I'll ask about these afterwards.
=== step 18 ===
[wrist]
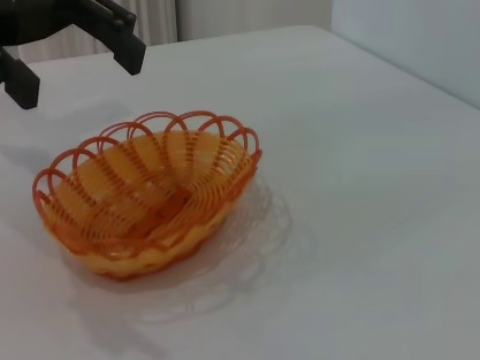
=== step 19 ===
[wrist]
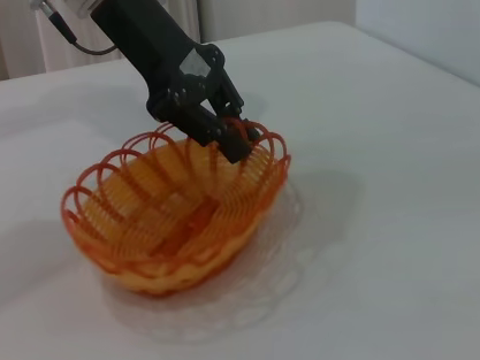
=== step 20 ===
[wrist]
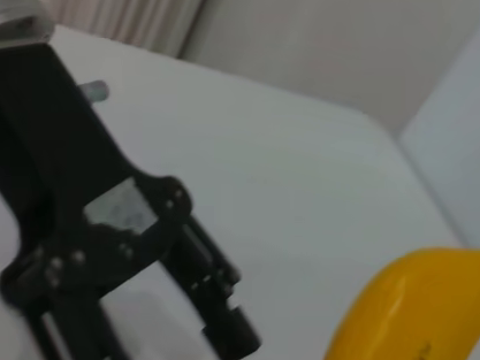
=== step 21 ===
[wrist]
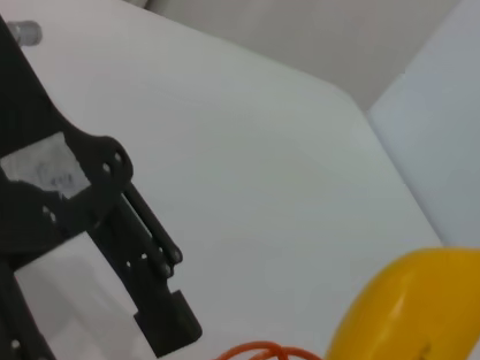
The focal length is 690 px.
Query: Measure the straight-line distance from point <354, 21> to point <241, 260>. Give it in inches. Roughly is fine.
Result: approx. 31 inches
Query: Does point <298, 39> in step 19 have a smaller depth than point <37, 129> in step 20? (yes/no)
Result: no
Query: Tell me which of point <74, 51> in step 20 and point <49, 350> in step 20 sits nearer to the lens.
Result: point <49, 350> in step 20
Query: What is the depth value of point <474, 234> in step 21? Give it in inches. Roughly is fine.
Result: approx. 21 inches
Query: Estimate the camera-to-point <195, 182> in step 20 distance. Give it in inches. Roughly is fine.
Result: approx. 18 inches
